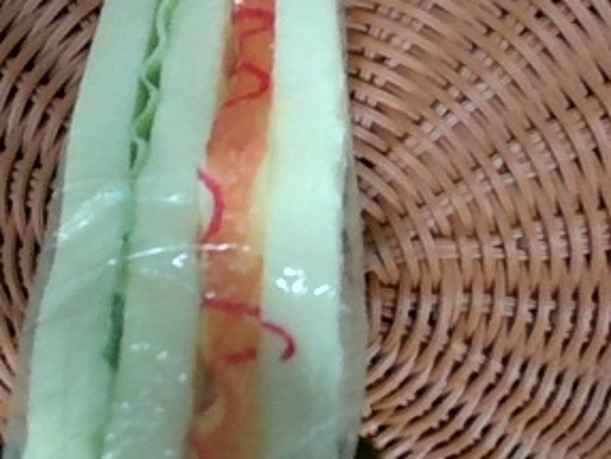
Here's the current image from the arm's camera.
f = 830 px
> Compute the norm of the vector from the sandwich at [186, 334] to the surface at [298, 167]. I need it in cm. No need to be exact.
approx. 3 centimetres
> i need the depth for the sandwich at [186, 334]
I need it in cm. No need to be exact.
approx. 12 centimetres
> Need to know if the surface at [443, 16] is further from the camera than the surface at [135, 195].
yes
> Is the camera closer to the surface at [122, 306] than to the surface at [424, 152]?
yes
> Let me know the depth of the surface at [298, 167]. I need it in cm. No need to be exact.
approx. 13 centimetres
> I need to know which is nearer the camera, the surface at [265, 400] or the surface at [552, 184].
the surface at [265, 400]
